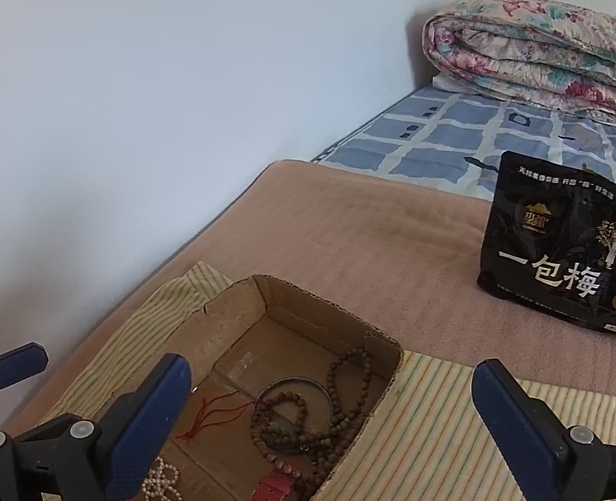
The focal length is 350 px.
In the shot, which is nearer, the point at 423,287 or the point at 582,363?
the point at 582,363

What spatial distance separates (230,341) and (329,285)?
0.419 ft

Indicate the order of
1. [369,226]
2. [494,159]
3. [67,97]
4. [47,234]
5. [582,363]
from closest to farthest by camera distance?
[582,363], [67,97], [47,234], [369,226], [494,159]

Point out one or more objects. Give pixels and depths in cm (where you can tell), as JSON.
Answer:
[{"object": "open cardboard box", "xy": [234, 299], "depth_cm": 32.7}, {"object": "white pearl string", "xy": [162, 488]}, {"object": "dark bangle", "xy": [307, 419]}, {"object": "black snack bag", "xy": [588, 252], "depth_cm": 25.3}]

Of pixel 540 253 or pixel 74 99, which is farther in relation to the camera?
pixel 74 99

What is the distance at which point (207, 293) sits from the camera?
1.339 ft

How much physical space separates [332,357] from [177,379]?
0.228 meters

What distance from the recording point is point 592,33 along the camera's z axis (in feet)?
1.786

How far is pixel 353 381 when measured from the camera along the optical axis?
11.43 inches

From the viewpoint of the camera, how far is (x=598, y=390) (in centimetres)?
22.3

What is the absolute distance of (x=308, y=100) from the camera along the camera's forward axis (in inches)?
25.47

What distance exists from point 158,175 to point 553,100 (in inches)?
39.31

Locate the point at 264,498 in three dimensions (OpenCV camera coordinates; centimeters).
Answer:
(-3.0, 15.4, 17.9)

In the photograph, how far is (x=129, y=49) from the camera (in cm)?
34.7

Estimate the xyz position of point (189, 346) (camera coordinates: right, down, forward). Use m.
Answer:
(-0.109, 0.087, 0.301)

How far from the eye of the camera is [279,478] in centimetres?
19.4

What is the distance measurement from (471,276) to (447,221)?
102mm

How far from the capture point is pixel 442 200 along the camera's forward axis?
0.472 m
